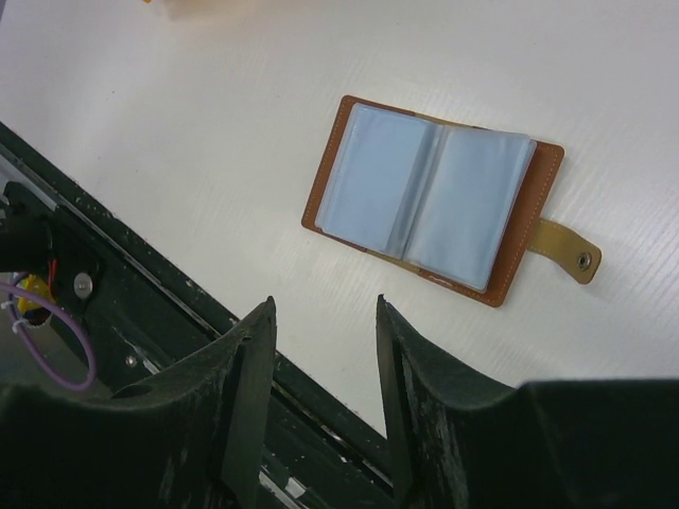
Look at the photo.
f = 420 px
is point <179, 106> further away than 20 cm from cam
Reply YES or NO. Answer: YES
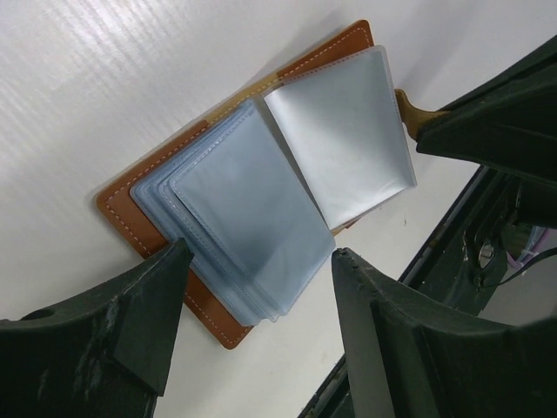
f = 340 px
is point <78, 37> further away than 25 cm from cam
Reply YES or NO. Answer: NO
